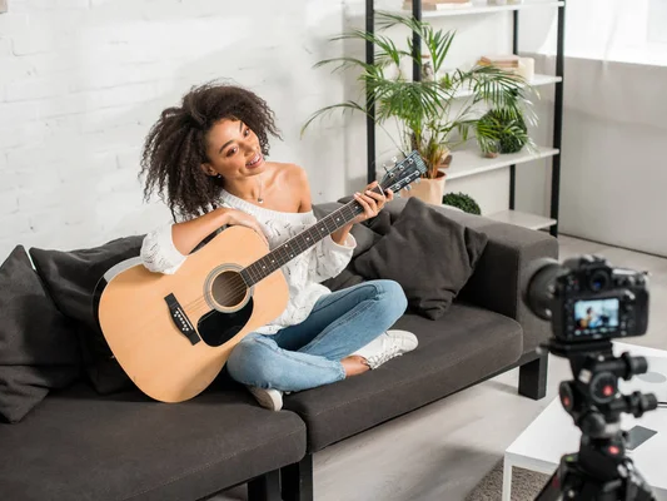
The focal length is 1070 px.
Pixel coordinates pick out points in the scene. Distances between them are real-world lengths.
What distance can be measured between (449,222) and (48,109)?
138 cm

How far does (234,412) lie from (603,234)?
2.90m

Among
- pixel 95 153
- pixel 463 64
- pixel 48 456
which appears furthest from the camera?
pixel 463 64

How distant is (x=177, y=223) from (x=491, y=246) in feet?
3.29

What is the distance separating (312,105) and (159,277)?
1.69 meters

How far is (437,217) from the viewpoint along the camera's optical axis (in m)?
3.33

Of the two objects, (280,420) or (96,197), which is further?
(96,197)

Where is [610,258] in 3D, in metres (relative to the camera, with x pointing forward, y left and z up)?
(4.81, -1.25, -0.04)

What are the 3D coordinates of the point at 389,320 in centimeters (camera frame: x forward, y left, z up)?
(290, -15, -19)

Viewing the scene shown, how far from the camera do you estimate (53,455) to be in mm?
2396

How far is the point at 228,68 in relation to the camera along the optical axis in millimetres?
3940

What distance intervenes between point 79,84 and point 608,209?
2583 millimetres

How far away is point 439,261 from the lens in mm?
3221

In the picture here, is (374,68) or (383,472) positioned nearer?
(383,472)

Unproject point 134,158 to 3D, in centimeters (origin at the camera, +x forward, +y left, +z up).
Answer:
(379, 71, 33)

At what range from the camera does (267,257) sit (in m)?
2.78

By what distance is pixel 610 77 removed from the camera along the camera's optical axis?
188 inches

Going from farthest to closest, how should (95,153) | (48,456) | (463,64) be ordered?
1. (463,64)
2. (95,153)
3. (48,456)

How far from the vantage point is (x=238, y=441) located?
2497 millimetres

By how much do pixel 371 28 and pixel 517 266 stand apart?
1.42 meters

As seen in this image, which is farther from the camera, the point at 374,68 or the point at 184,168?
the point at 374,68

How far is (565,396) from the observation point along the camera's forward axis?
5.34 ft

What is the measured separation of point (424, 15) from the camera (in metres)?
4.19
